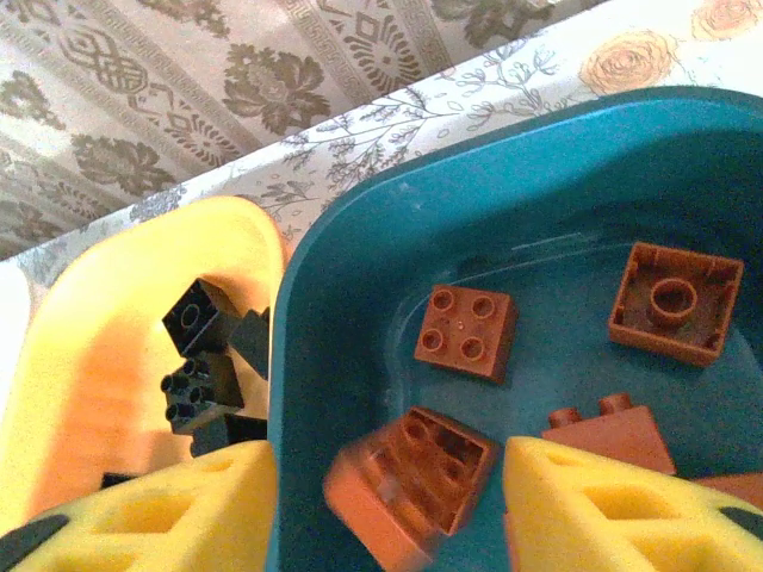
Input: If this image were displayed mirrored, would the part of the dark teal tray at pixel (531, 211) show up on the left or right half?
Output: left
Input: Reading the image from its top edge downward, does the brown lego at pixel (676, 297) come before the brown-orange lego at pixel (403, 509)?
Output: yes
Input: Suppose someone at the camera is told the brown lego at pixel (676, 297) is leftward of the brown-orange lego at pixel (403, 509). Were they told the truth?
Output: no
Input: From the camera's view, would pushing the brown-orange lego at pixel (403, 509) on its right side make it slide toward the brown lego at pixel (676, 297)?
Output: no
